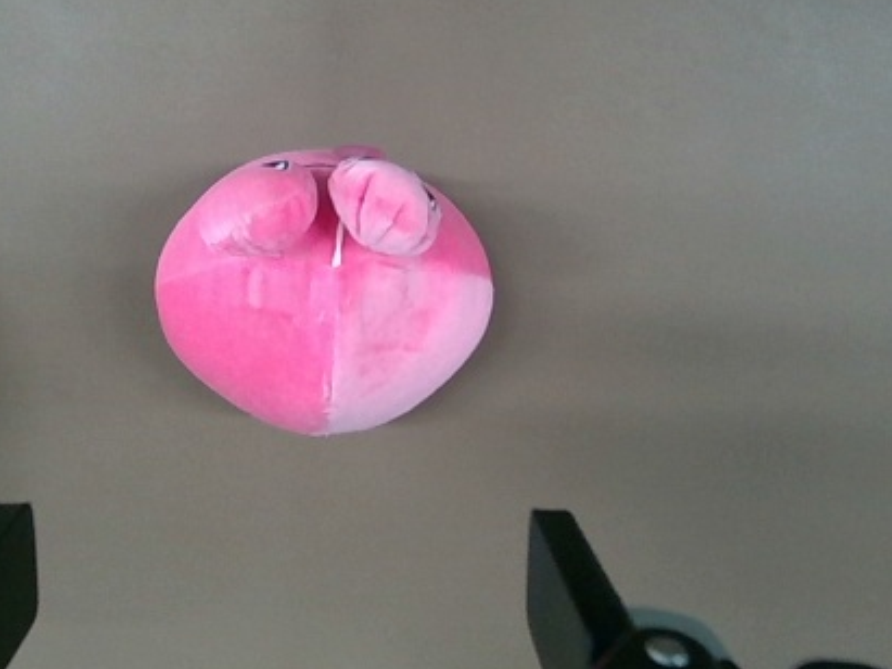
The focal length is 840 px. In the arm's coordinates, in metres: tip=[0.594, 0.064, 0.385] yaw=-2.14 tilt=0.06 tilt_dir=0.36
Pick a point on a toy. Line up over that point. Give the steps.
Toy: at (324, 281)
Where the gripper would land: (344, 307)
Error right in the picture: about -0.010 m
Error up in the picture: about 0.014 m
Picture right, in the arm's axes = (cos(yaw), sin(yaw)) = (cos(-2.14), sin(-2.14)) = (-0.539, -0.842)
Picture up, in the arm's axes = (-sin(yaw), cos(yaw)) = (0.842, -0.539)
Move = error right * picture right + error up * picture up = -0.010 * (-0.539, -0.842) + 0.014 * (0.842, -0.539) = (0.017, 0.001) m
Target = tip + move = (0.594, 0.064) + (0.017, 0.001) = (0.611, 0.065) m
Length of the move = sqrt(0.017^2 + 0.001^2) = 0.017 m
Already lined up (within 0.02 m)? 0.017 < 0.02, so yes
